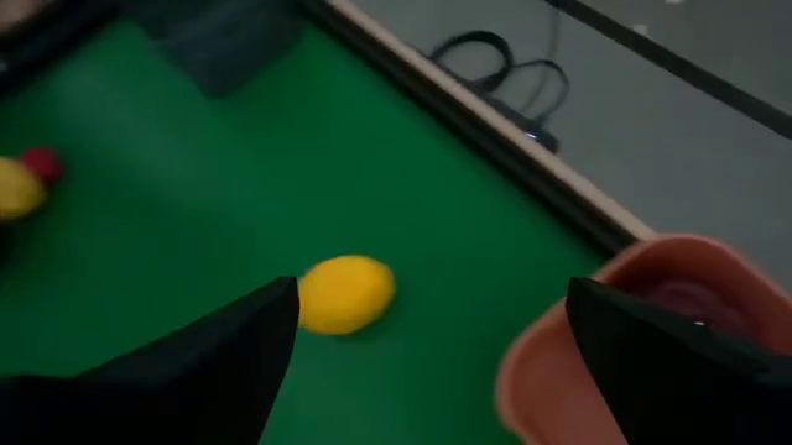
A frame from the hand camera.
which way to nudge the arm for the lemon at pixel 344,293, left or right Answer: left
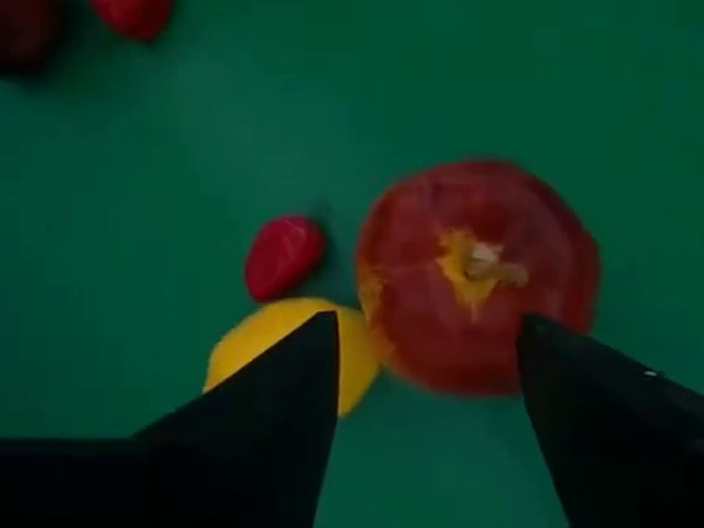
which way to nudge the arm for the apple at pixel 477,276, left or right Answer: right
